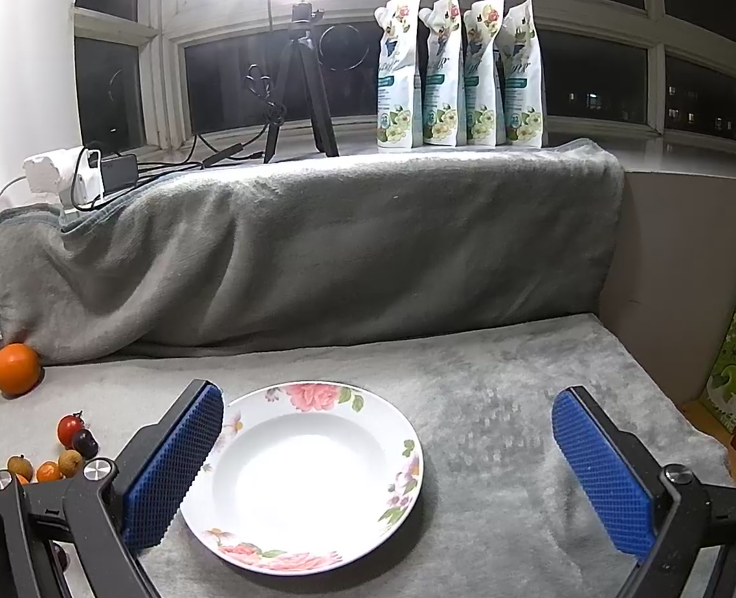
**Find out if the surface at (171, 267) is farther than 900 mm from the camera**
Nope.

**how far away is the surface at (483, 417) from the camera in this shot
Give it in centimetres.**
Roughly 33 cm from the viewpoint.

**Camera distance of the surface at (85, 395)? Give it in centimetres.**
37 cm or so.

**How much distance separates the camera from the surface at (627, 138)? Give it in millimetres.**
Roughly 1064 mm from the viewpoint.

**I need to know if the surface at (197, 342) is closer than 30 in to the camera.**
Yep.

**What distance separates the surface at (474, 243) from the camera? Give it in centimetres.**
40 cm from the camera.

